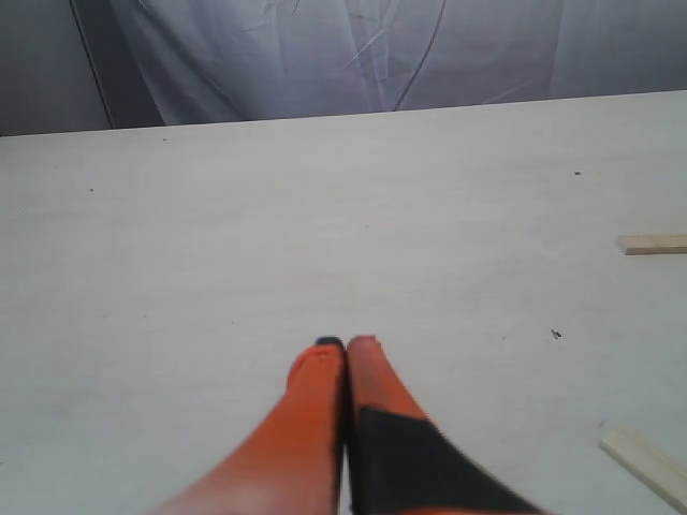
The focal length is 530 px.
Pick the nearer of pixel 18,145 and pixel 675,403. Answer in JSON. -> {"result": "pixel 675,403"}
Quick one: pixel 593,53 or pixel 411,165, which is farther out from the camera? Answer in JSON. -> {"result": "pixel 593,53"}
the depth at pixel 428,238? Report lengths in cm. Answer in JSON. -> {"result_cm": 44.1}
